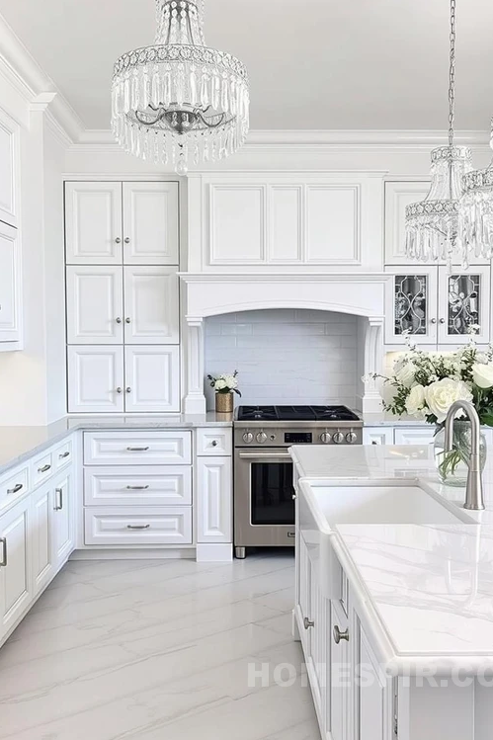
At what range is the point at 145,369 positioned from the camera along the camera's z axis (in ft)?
15.1

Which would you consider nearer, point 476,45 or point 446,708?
point 446,708

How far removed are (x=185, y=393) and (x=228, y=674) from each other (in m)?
2.20

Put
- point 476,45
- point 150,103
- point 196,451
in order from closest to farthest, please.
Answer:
1. point 150,103
2. point 476,45
3. point 196,451

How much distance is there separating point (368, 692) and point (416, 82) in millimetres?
3259

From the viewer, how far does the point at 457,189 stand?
254 cm

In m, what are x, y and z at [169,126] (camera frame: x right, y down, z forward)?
(-0.23, -0.73, 2.01)

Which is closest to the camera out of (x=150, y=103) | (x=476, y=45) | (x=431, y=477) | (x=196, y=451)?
(x=150, y=103)

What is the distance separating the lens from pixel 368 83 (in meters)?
3.67

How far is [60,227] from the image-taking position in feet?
14.6

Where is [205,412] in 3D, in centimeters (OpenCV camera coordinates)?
(-28, 29, 457)

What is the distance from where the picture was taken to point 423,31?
3063mm

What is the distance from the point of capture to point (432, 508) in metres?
2.09

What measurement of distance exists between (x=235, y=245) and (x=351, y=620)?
3.20 meters

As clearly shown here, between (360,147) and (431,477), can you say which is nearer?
(431,477)

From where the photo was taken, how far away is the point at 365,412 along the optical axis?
15.1 ft

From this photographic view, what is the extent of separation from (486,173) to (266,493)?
2.63m

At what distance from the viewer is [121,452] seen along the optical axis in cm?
426

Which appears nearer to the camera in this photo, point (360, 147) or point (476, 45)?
point (476, 45)

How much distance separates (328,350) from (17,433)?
2300mm

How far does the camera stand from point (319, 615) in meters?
2.19

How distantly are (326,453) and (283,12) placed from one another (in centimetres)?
191

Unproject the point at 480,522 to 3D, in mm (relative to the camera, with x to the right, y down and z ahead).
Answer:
(593, 385, 1682)
